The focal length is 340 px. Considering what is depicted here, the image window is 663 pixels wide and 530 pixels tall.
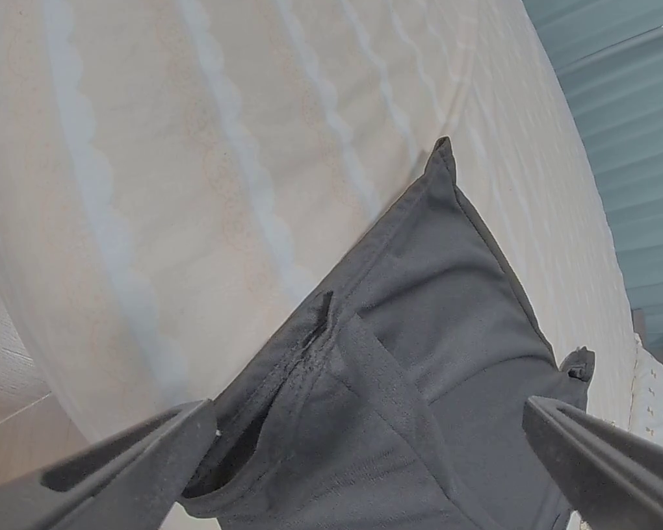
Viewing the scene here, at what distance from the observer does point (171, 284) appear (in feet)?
0.473

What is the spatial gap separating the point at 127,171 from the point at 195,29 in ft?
0.317

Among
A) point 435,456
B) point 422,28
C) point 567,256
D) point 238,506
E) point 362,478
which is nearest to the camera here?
point 238,506

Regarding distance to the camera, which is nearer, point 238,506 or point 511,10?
point 238,506

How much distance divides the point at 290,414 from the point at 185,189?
11.7 cm

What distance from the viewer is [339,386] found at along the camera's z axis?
0.575 feet

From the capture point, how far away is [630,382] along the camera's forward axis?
0.942 m

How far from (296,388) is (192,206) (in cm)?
9.9

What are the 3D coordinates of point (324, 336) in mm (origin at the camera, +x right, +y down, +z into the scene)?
(-4, 37, 174)

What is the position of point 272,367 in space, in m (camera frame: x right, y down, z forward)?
(-0.028, 0.049, 0.159)

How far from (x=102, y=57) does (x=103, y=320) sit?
0.403ft

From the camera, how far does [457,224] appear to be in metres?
0.281

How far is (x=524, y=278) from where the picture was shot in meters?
0.384

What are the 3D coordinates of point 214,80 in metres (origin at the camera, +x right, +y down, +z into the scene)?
(-0.066, -0.100, 0.168)

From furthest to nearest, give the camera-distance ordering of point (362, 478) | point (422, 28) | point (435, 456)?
point (422, 28), point (435, 456), point (362, 478)

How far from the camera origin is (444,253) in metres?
0.261

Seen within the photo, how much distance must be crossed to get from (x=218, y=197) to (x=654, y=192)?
1.777m

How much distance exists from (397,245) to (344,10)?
214 mm

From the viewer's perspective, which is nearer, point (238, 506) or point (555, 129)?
point (238, 506)

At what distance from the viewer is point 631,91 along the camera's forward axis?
38.59 inches

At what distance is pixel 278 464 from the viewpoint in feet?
0.491

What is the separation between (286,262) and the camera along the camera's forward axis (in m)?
0.181

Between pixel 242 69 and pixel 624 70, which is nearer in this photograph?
pixel 242 69
